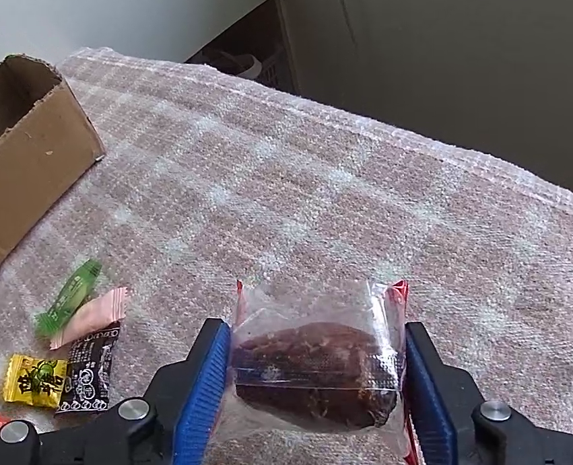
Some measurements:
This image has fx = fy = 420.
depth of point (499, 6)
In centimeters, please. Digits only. 44.0
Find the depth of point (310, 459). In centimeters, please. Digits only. 13.9
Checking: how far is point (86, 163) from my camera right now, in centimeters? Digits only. 25.4
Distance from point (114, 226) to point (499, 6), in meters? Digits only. 0.529
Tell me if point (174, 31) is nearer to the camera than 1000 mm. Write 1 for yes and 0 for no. 1
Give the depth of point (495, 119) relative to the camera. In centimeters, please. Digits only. 58.4
